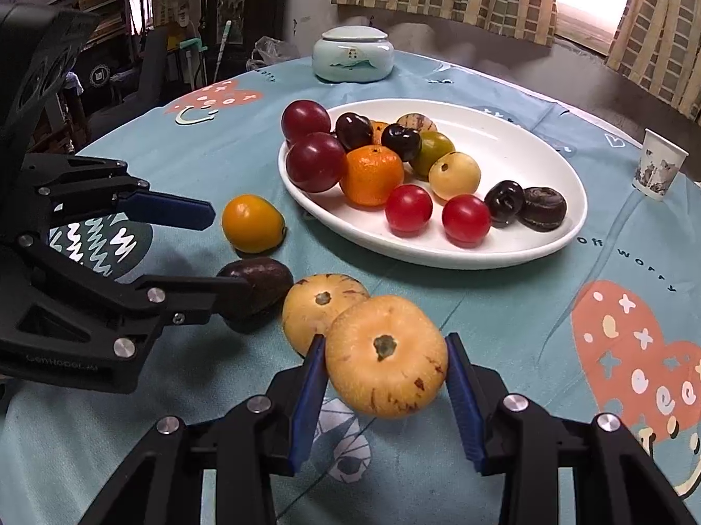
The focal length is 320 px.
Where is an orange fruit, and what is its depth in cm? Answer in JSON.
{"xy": [373, 168], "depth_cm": 21.0}
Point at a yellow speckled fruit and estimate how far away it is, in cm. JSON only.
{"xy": [385, 350], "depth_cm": 10.3}
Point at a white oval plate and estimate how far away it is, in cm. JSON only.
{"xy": [504, 149], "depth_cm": 30.6}
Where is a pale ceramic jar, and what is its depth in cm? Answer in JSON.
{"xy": [350, 52], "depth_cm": 40.9}
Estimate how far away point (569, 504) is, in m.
0.11
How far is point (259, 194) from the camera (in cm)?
24.0
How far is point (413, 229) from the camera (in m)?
0.20
